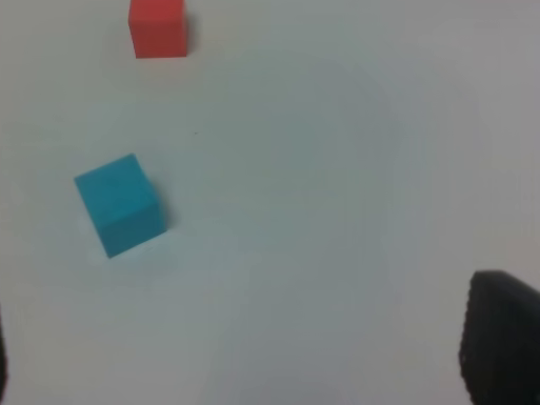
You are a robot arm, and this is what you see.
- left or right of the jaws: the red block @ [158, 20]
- left
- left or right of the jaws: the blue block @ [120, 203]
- left
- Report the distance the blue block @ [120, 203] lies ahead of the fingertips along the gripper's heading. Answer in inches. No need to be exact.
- 9 inches
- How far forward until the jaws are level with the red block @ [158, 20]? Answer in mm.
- 375 millimetres
